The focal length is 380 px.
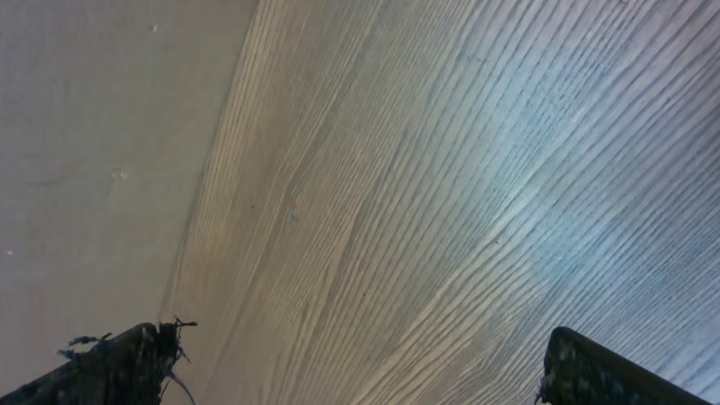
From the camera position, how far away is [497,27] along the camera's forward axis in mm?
321

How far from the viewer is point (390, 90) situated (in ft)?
1.263

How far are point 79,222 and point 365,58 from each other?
41.1 centimetres

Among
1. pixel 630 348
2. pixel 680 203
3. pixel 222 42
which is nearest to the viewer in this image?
pixel 680 203

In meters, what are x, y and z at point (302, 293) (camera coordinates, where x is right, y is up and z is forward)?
(-0.075, -0.117, 0.496)

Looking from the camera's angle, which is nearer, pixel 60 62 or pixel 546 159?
pixel 546 159

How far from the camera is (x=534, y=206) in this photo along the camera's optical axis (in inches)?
12.81

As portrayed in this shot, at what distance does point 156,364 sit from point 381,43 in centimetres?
36.0

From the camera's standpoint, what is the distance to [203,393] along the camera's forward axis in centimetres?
67.2

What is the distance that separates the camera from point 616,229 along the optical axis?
294 mm

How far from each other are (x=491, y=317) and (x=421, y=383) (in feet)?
0.386

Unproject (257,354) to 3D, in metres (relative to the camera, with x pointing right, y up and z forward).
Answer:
(-0.153, -0.226, 0.568)

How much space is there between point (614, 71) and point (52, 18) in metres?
0.472

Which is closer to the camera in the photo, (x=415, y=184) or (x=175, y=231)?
(x=415, y=184)

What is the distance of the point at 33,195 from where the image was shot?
1.389 ft

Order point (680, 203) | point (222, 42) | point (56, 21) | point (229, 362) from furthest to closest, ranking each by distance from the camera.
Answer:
point (229, 362)
point (222, 42)
point (56, 21)
point (680, 203)

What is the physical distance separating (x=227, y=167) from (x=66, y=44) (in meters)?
0.227

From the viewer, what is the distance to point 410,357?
418mm

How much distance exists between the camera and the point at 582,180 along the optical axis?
303 mm

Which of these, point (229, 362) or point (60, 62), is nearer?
point (60, 62)

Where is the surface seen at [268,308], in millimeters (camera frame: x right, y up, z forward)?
(-127, -148, 537)

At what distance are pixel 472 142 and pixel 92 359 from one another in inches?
12.86

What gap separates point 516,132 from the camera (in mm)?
325
